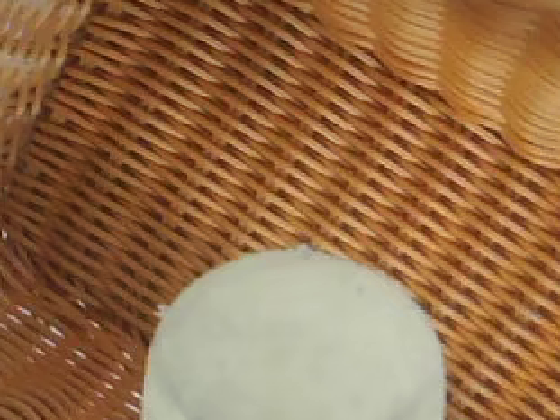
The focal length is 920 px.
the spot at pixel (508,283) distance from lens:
11.5 in.
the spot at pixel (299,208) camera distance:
12.0 in.
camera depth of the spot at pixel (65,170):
12.6 in.
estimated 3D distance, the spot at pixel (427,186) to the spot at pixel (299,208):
1.7 in.
